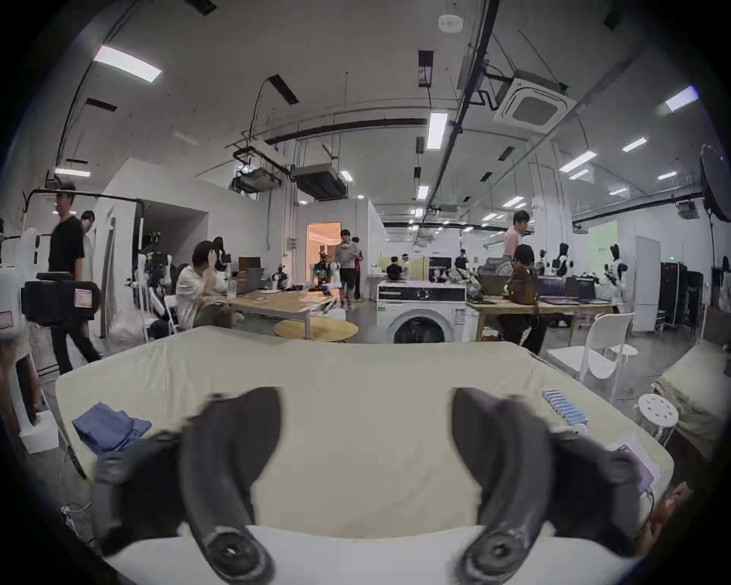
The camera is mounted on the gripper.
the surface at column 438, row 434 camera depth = 42.5 centimeters.
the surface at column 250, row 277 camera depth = 164.6 centimeters.
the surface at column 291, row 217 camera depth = 612.1 centimeters.
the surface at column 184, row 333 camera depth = 103.3 centimeters.
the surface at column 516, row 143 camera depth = 450.8 centimeters.
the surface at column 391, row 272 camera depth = 610.2 centimeters.
